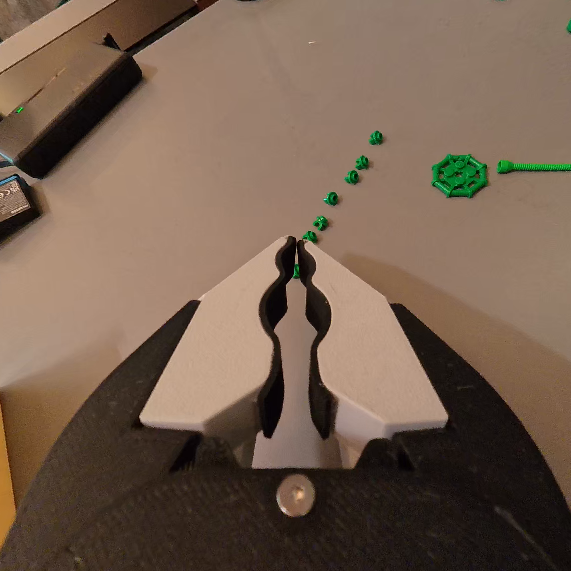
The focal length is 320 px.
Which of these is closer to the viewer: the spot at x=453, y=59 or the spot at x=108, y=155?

the spot at x=453, y=59

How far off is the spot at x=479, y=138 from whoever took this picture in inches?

about 7.2 inches

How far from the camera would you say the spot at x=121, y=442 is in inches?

about 2.5 inches

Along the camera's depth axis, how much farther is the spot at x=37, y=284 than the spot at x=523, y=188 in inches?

about 2.4 inches

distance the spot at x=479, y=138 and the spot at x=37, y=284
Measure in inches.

about 11.7 inches

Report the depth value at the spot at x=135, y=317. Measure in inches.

about 7.8 inches

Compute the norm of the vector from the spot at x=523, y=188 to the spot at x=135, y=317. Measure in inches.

about 9.1 inches

